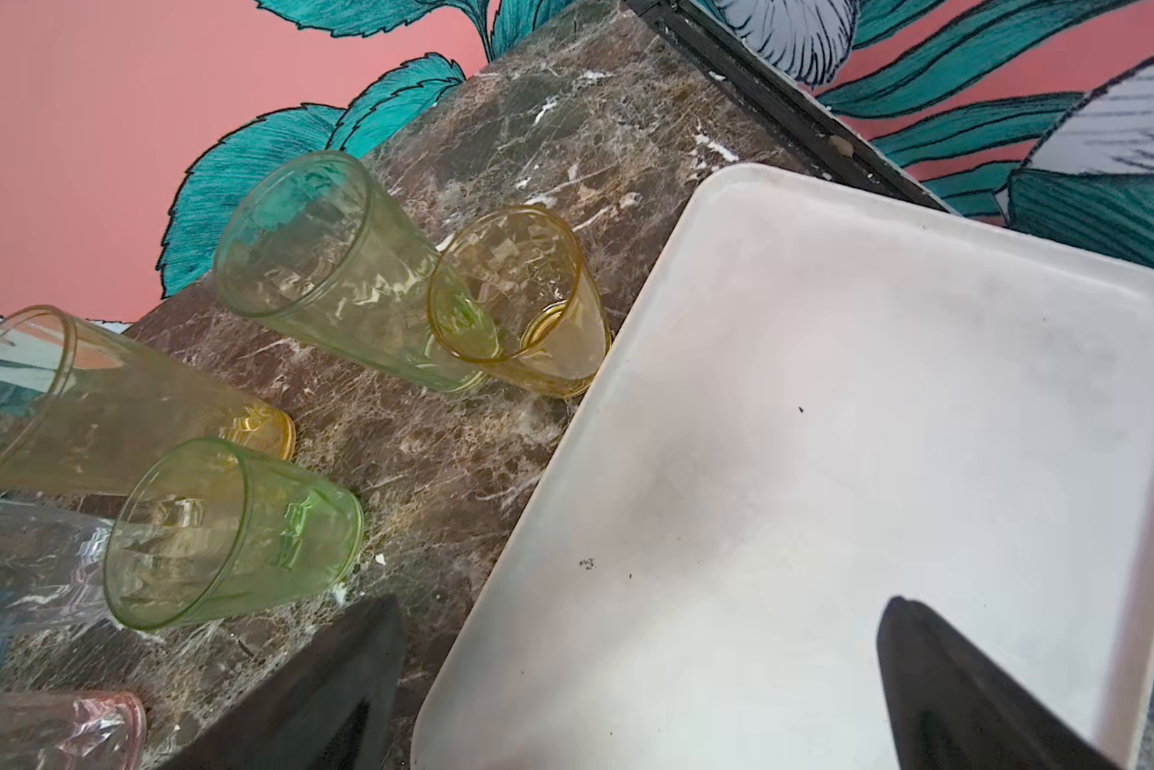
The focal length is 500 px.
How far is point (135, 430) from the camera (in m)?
0.259
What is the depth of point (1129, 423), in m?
0.234
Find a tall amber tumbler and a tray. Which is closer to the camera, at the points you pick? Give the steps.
Tall amber tumbler: at (65, 406), depth ≈ 23.1 cm
Tray: at (900, 399), depth ≈ 26.4 cm
Compare the depths: 23.1 < 26.4
Closer: tall amber tumbler
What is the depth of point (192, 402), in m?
0.288
